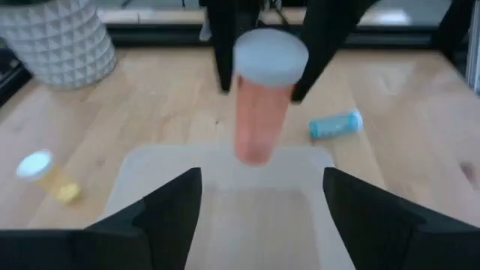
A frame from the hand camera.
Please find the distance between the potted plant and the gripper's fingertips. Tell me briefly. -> Around 38.0 cm, I'd say.
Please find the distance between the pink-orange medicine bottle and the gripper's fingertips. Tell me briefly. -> Around 5.5 cm, I'd say.
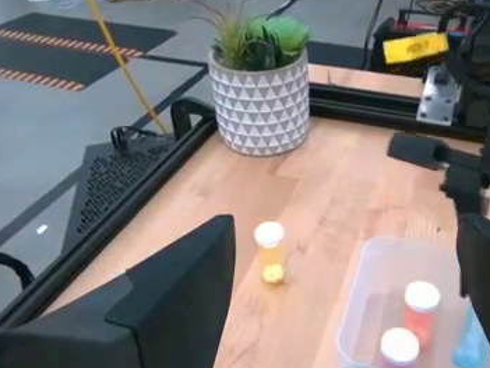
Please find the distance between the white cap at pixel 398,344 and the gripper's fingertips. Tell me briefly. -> Around 24.2 cm, I'd say.
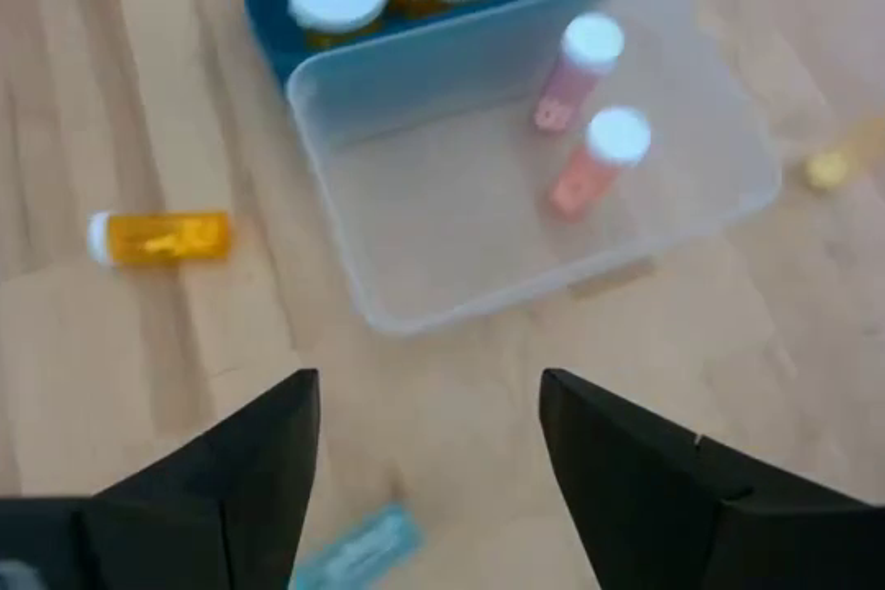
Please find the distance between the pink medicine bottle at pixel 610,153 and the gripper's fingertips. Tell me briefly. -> Around 16.3 cm, I'd say.
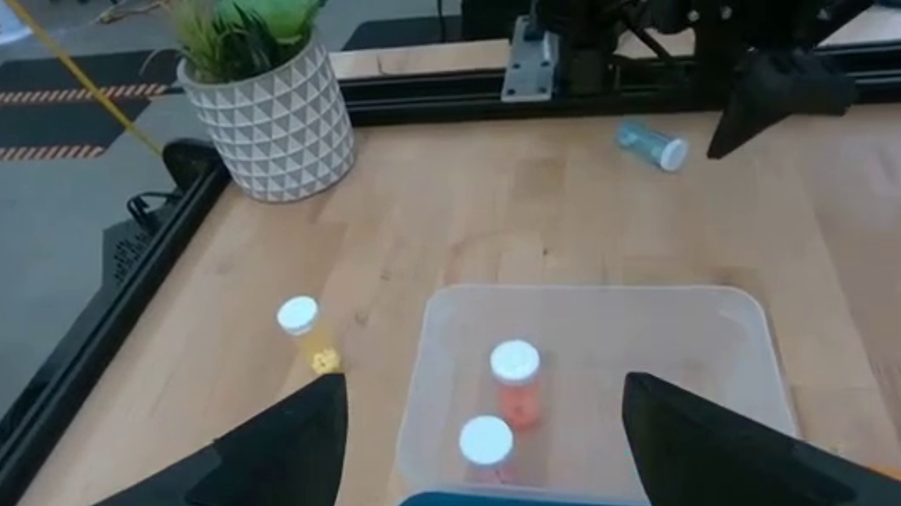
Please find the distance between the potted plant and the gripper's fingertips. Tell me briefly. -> Around 42.3 cm, I'd say.
